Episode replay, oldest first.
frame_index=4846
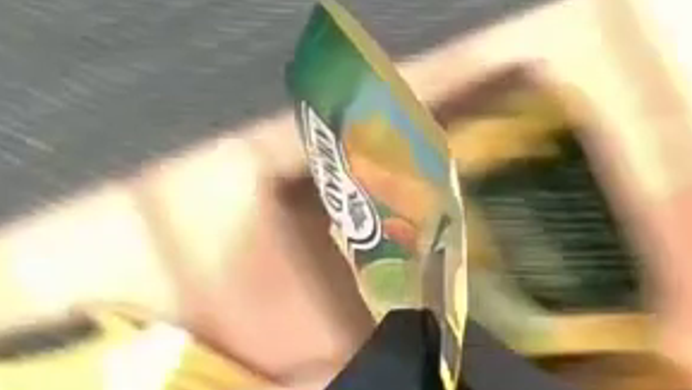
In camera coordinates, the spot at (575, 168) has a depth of 9.8 inches.
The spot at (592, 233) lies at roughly 9.9 inches from the camera.
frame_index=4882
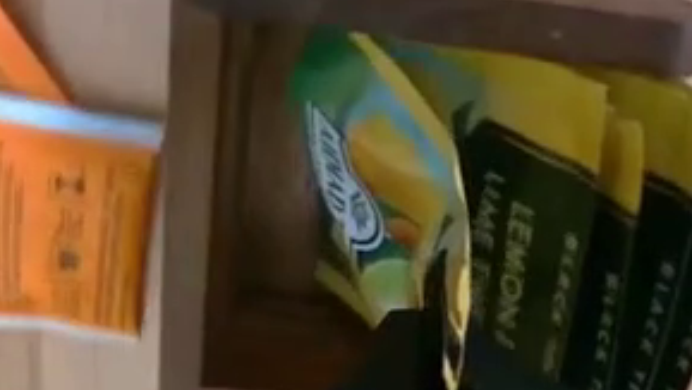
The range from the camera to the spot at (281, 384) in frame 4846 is 10.2 inches.
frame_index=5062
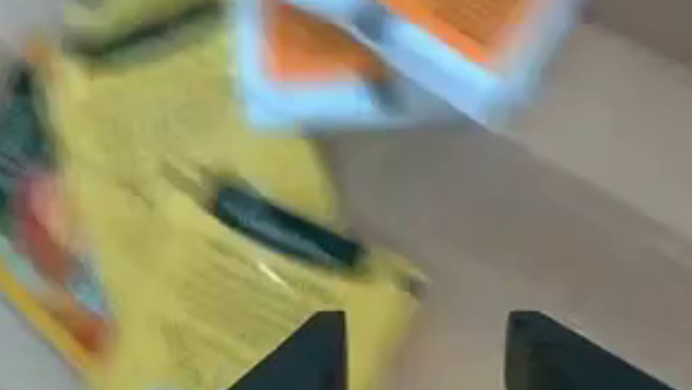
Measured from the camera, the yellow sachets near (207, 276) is 7.3 inches away.
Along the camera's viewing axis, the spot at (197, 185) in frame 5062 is 7.4 inches out.
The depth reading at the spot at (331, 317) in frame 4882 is 7.2 inches.
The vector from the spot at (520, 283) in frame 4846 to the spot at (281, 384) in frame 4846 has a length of 3.4 inches.
